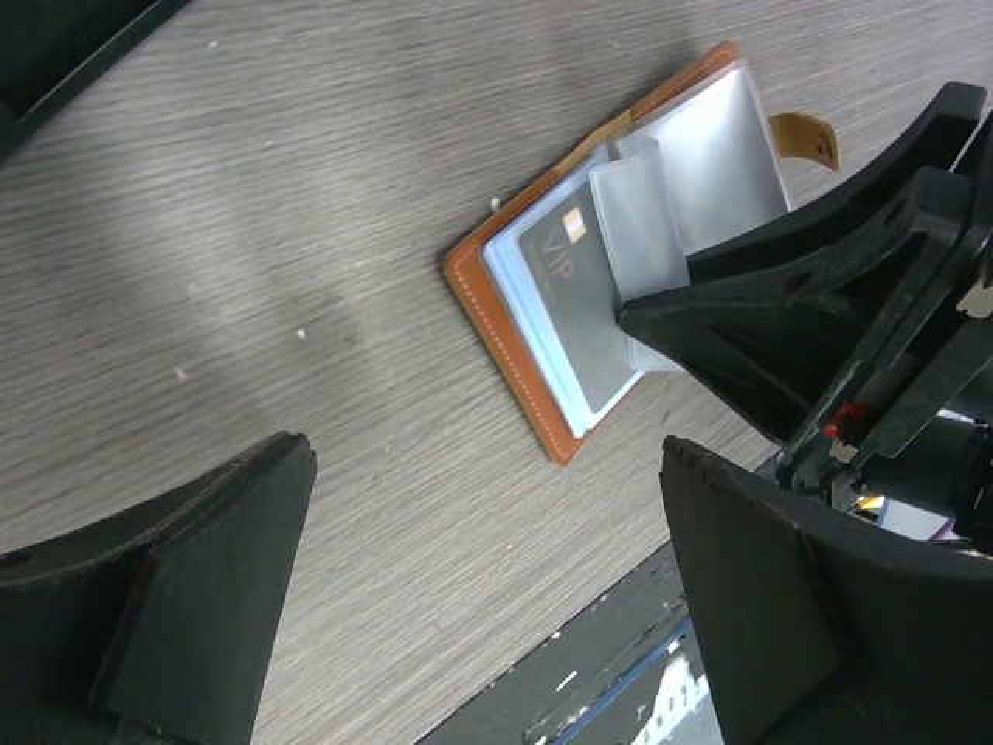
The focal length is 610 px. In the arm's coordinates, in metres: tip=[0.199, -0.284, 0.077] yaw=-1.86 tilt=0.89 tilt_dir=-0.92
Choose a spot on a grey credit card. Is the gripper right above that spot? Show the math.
Grey credit card: at (563, 249)
Going straight down, the gripper lands at: (372, 400)
Gap right in the picture: about 0.071 m
Gap up in the picture: about 0.048 m
Picture right, in the arm's axes = (cos(yaw), sin(yaw)) = (cos(-1.86), sin(-1.86)) = (-0.285, -0.958)
Picture up, in the arm's axes = (-sin(yaw), cos(yaw)) = (0.958, -0.285)
Move = gap right * picture right + gap up * picture up = 0.071 * (-0.285, -0.958) + 0.048 * (0.958, -0.285) = (0.026, -0.082) m
New position = tip + move = (0.199, -0.284) + (0.026, -0.082) = (0.225, -0.366) m
Distance to move = sqrt(0.026^2 + (-0.082)^2) = 0.086 m
Lined up (within 0.02 m)? 0.086 >= 0.02, so no
